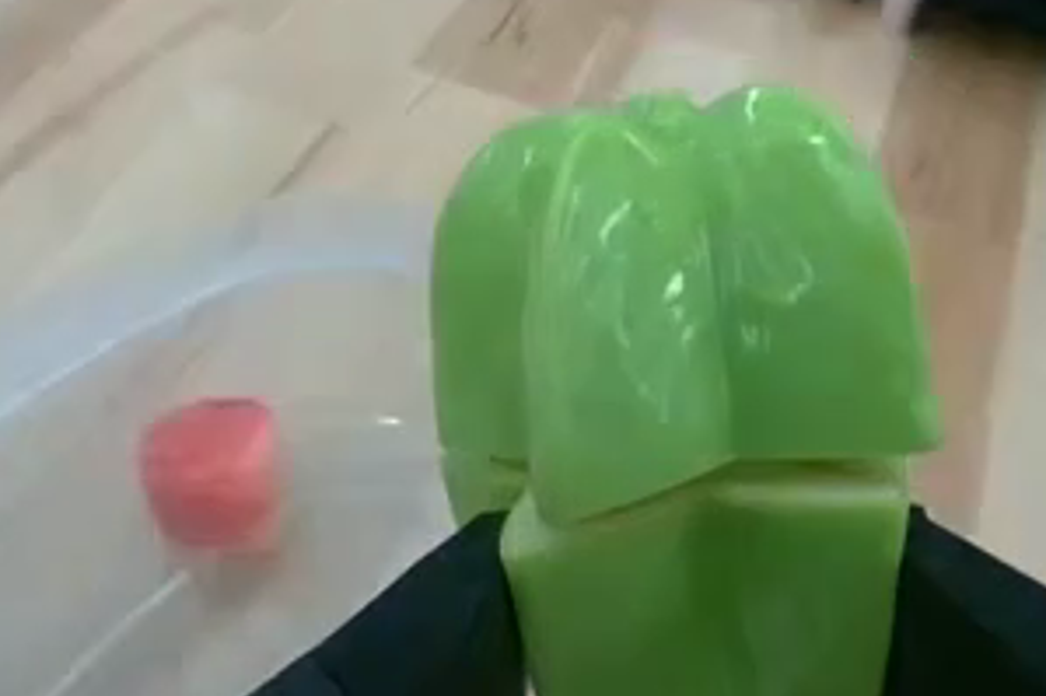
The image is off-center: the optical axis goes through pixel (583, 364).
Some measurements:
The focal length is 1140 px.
Input: Tell me the coordinates of the light green toy vegetable in the camera's frame of reference, where the axes are x right, y down, z forward, in cm.
Output: [0.7, 0.5, 9.1]
Input: What are the camera-frame x, y, z coordinates of the small red berry, in cm? The axes are x right, y down, z forward.
Output: [-6.7, 2.0, 20.5]
